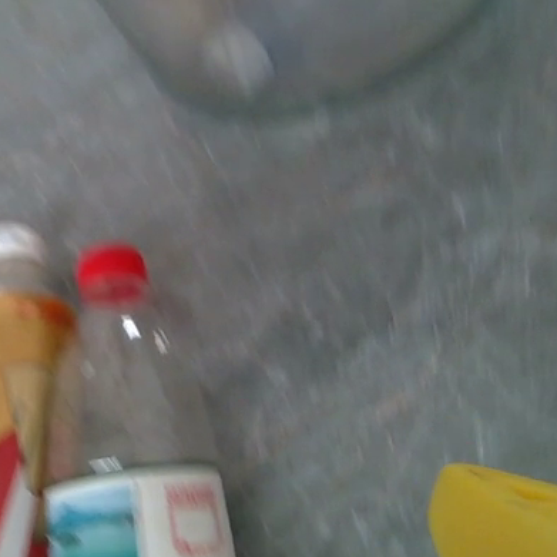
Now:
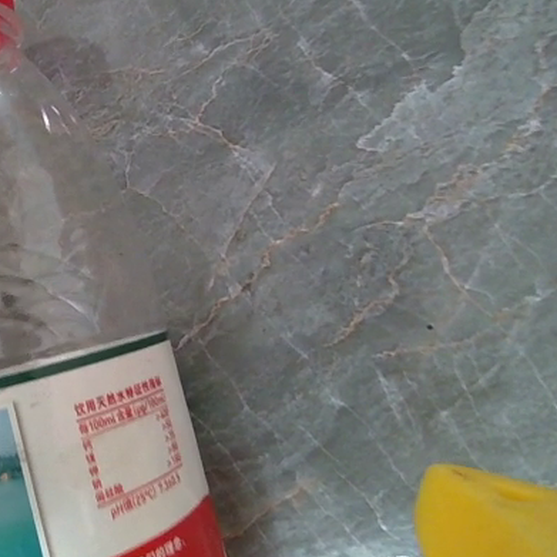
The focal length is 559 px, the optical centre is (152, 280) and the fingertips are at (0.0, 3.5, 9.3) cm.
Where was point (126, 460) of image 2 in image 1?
[191, 527]
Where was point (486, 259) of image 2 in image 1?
[415, 444]
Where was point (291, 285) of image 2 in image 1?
[298, 451]
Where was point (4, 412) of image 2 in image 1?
[128, 488]
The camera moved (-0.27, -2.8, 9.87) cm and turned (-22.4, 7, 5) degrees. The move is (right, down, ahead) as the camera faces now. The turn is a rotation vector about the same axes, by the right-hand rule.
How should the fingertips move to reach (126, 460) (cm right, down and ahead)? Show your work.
Match in image 1: (191, 527)
Lens distortion: small
Without the rotation = (191, 527) rotated by (22.4, -7, -5) degrees = (132, 293)
Shift in y = 293 - 460 = -167 px
Pixels from centre = 293 - 280 = 13 px
Depth = (focal length * move down - pixels from centre * move ahead) / shift = (559 * (-2.8) - 13 * 9.87) / (-167) = (-1565.2 - 128.31) / (-167) = -1693.51 / (-167) = 10.1 cm
Right of the camera = (x - centre x) * depth / focal length = (126 - 152) * 10.1 / 559 = -0.5 cm
Down from the camera = (y - centre y) * depth / focal length = (460 - 280) * 10.1 / 559 = 3.3 cm
From the fingertips = (right, down, depth) - fingertips = (-0.5, 3.3, 10.1) - (0.0, 3.5, 9.3) = (-0.5, -0.2, 0.8) cm
If I closed now, would that point be between the fingertips? maybe
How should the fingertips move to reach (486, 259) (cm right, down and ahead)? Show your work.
Match in image 1: (415, 444)
Lens distortion: small
Without the rotation = (415, 444) rotated by (22.4, -7, -5) degrees = (332, 200)
Shift in x = 332 - 486 = -154 px
Pixels from centre = 332 - 152 = 180 px
Depth = (focal length * move right - pixels from centre * move ahead) / shift = (559 * (-0.27) - 180 * 9.87) / (-154) = (-150.93 - 1776.6) / (-154) = -1927.53 / (-154) = 12.5 cm
Right of the camera = (x - centre x) * depth / focal length = (486 - 152) * 12.5 / 559 = 7.5 cm
Down from the camera = (y - centre y) * depth / focal length = (259 - 280) * 12.5 / 559 = -0.5 cm
From the fingertips = (right, down, depth) - fingertips = (7.5, -0.5, 12.5) - (0.0, 3.5, 9.3) = (7.5, -4.0, 3.2) cm
If I closed now, would that point be between the fingertips? no
